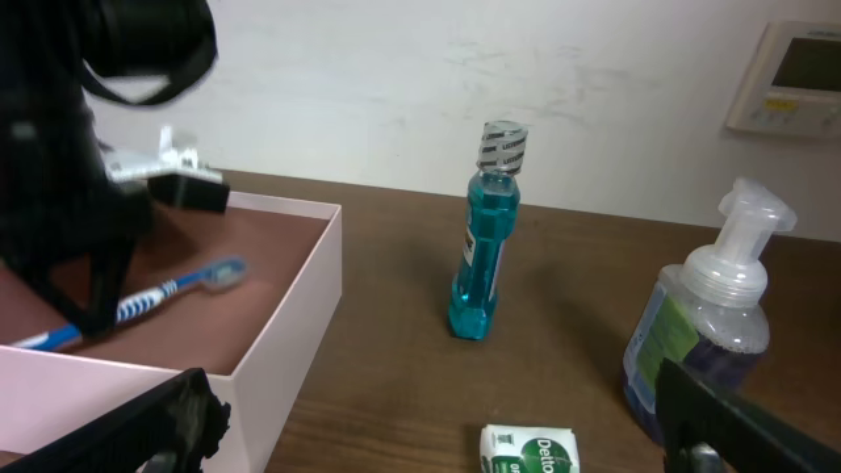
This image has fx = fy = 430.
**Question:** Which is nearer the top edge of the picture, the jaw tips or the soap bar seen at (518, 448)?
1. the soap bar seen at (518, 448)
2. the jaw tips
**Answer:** 2.

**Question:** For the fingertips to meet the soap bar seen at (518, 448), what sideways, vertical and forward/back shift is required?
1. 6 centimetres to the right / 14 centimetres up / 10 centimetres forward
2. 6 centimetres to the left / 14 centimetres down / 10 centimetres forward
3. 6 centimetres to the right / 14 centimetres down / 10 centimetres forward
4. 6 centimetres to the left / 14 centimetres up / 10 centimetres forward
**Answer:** 3.

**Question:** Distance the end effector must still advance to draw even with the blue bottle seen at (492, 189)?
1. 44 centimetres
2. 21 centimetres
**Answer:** 2.

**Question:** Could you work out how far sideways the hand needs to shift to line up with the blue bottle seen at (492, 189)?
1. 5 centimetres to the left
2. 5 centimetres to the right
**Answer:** 2.

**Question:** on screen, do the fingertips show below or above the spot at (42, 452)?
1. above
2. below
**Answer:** 1.

